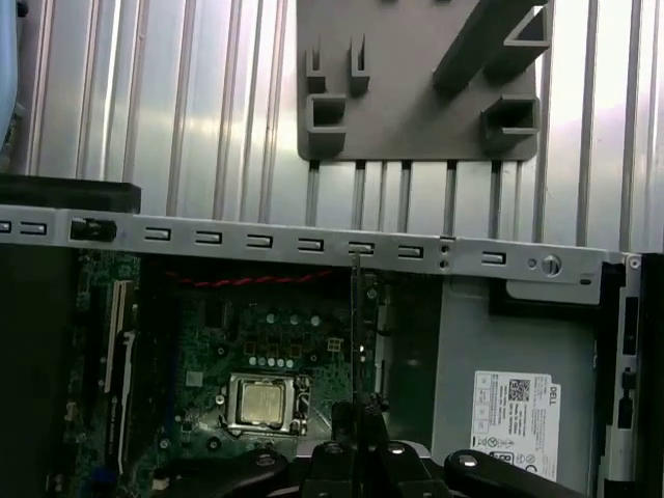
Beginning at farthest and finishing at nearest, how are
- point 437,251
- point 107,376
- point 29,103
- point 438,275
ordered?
1. point 29,103
2. point 107,376
3. point 438,275
4. point 437,251

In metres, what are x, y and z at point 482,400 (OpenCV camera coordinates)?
(0.073, 0.070, 0.195)

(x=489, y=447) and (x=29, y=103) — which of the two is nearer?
(x=489, y=447)

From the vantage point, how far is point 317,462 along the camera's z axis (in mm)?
106

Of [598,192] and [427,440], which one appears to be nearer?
[427,440]

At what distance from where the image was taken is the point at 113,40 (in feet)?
1.148

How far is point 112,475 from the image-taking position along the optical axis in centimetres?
32.1

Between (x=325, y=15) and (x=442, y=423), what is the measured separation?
331mm

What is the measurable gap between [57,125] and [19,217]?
0.217m

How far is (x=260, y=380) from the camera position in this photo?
1.078 feet

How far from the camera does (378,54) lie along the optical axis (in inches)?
13.83

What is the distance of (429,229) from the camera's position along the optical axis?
35.4cm

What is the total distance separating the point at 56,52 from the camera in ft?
1.139

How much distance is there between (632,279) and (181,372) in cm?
30.9

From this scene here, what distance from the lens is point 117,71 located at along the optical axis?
349mm

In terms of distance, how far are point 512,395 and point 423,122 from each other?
238 millimetres

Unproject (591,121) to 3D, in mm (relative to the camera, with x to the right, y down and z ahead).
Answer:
(232, -118, 361)
